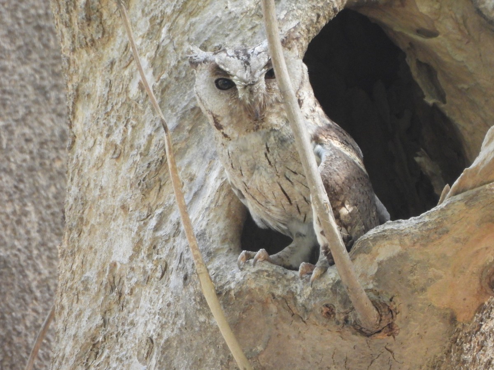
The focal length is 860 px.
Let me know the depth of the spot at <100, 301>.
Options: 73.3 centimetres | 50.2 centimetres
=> 73.3 centimetres
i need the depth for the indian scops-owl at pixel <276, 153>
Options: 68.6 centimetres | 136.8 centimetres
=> 68.6 centimetres
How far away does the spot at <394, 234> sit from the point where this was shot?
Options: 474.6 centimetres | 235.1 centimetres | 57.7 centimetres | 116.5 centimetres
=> 57.7 centimetres
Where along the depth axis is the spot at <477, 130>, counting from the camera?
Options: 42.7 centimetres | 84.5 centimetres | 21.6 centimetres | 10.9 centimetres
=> 84.5 centimetres
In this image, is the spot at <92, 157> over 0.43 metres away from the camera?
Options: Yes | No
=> Yes
